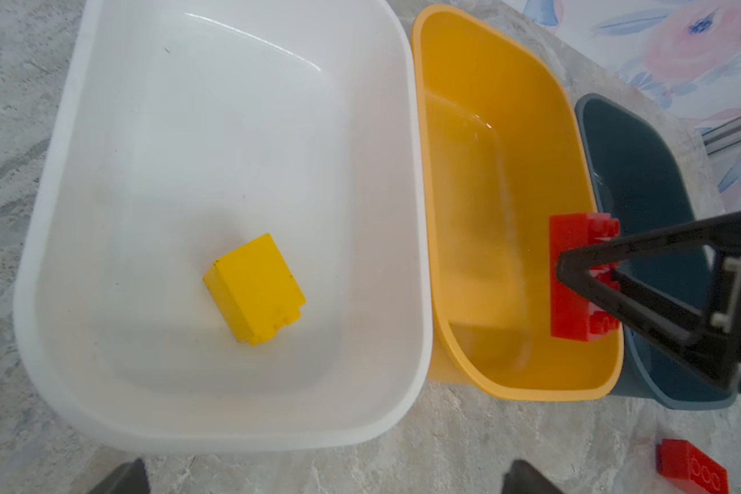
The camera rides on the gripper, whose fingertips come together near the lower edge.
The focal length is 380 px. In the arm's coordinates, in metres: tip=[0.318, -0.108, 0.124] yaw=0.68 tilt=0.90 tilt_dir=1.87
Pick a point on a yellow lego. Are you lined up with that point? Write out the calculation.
Yellow lego: pixel (251, 283)
Where the gripper would land if it went straight down: (262, 462)
Error right in the image ≈ 0.000 m
Error up in the image ≈ 0.070 m
Image right, in the arm's axes = (cos(yaw), sin(yaw)) = (cos(0.68), sin(0.68)) = (0.778, 0.629)
Image up, in the arm's axes = (-sin(yaw), cos(yaw)) = (-0.629, 0.778)
Move = error right × image right + error up × image up = 0.000 × (0.778, 0.629) + 0.070 × (-0.629, 0.778) = (-0.044, 0.054) m
Goal = tip + move = (0.318, -0.108) + (-0.044, 0.054) = (0.274, -0.054) m
Distance to move = √((-0.044)² + 0.054²) = 0.070 m
Lined up (within 0.02 m)? 0.070 ≥ 0.02, so no
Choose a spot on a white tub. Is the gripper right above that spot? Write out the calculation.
White tub: pixel (236, 119)
Where the gripper would land if it went straight down: (262, 462)
Error right in the image ≈ -0.009 m
Error up in the image ≈ 0.175 m
Image right, in the arm's axes = (cos(yaw), sin(yaw)) = (cos(0.68), sin(0.68)) = (0.778, 0.629)
Image up, in the arm's axes = (-sin(yaw), cos(yaw)) = (-0.629, 0.778)
Move = error right × image right + error up × image up = -0.009 × (0.778, 0.629) + 0.175 × (-0.629, 0.778) = (-0.117, 0.130) m
Goal = tip + move = (0.318, -0.108) + (-0.117, 0.130) = (0.201, 0.022) m
Distance to move = √((-0.117)² + 0.130²) = 0.175 m
Lined up (within 0.02 m)? 0.175 ≥ 0.02, so no
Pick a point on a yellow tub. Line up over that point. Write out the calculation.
Yellow tub: pixel (506, 169)
Where the gripper would land if it went straight down: (262, 462)
Error right in the image ≈ 0.231 m
Error up in the image ≈ 0.206 m
Image right, in the arm's axes = (cos(yaw), sin(yaw)) = (cos(0.68), sin(0.68)) = (0.778, 0.629)
Image up, in the arm's axes = (-sin(yaw), cos(yaw)) = (-0.629, 0.778)
Move = error right × image right + error up × image up = 0.231 × (0.778, 0.629) + 0.206 × (-0.629, 0.778) = (0.050, 0.306) m
Goal = tip + move = (0.318, -0.108) + (0.050, 0.306) = (0.368, 0.198) m
Distance to move = √(0.050² + 0.306²) = 0.310 m
Lined up before moving (within 0.02 m)? 0.310 ≥ 0.02, so no
